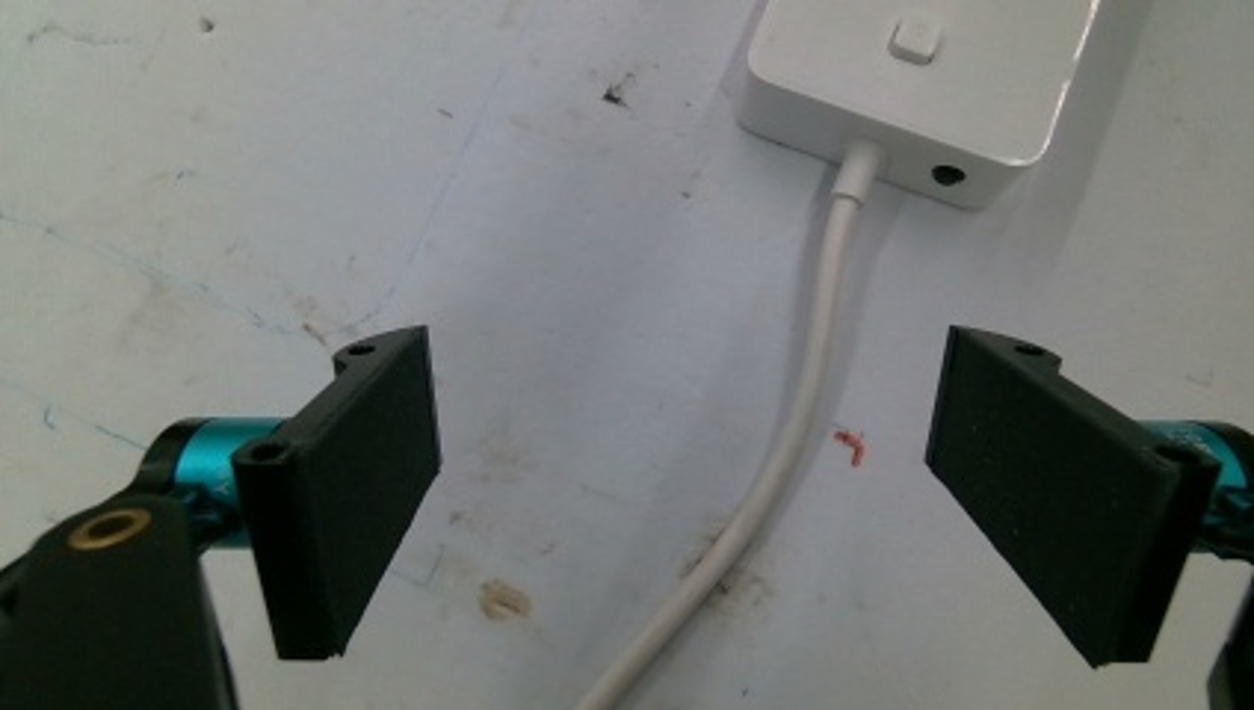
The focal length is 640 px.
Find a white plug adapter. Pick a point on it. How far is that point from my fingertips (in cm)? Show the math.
Where the fingertips would meet: pixel (681, 397), depth: about 11.4 cm
White plug adapter: pixel (933, 78), depth: about 17.7 cm
Forward = object depth - fingertip depth = 17.7 - 11.4 = 6.3 cm
Right of the fingertips: about 7.5 cm
Down from the fingertips: about -8.4 cm
Total distance = sqrt(forward^2 + right^2 + down^2) = sqrt(6.3^2 + 7.5^2 + (-8.4)^2) = 12.9 cm
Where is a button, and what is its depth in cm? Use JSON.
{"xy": [915, 34], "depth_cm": 17.8}
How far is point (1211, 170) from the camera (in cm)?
19.6
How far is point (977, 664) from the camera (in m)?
0.177
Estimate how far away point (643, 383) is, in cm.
19.9
